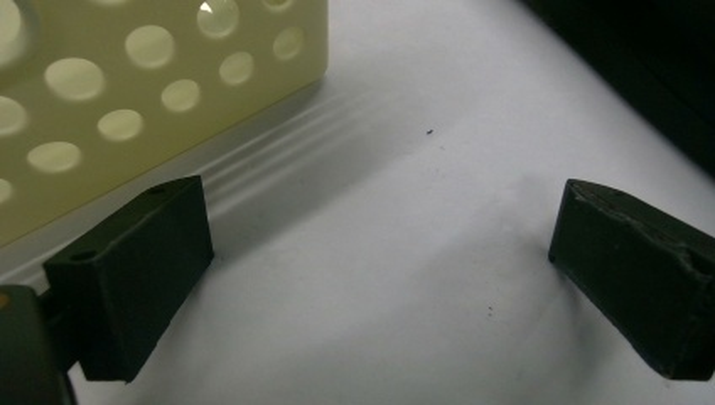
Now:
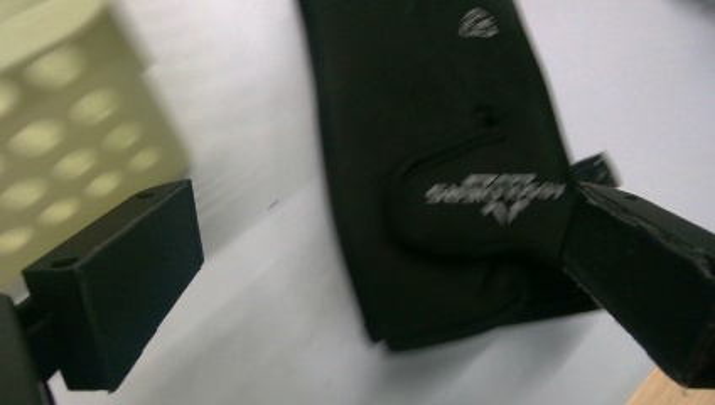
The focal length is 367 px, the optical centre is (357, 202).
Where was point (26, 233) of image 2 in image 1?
[137, 121]
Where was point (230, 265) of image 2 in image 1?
[376, 202]
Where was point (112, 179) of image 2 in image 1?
[245, 65]
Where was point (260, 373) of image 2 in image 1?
[422, 351]
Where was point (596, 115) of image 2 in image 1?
out of view
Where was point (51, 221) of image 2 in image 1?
[167, 111]
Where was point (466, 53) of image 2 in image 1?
out of view
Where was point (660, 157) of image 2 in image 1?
out of view
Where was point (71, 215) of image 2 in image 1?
[190, 108]
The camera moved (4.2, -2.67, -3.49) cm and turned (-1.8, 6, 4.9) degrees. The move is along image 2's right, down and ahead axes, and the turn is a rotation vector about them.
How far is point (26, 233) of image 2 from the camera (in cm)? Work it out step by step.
Same point in image 1: (137, 121)
Lens distortion: small
Without the rotation = (137, 121) rotated by (1.8, -6, -4.9) degrees = (72, 125)
Shift in y = 125 - 233 = -108 px
Pixels from centre = 125 - 202 = -77 px
Depth = (focal length * move down - pixels from centre * move ahead) / shift = (367 * (-2.67) - (-77) * (-3.49)) / (-108) = (-979.89 - 268.73) / (-108) = -1248.62 / (-108) = 11.6 cm
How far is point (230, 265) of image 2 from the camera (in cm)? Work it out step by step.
Same point in image 1: (376, 202)
Lens distortion: small
Without the rotation = (376, 202) rotated by (1.8, -6, -4.9) degrees = (337, 190)
Shift in x = 337 - 230 = 107 px
Pixels from centre = 337 - 357 = -20 px
Depth = (focal length * move right - pixels from centre * move ahead) / shift = (367 * 4.2 - (-20) * (-3.49)) / 107 = (1541.4 - 69.8) / 107 = 1471.6 / 107 = 13.8 cm
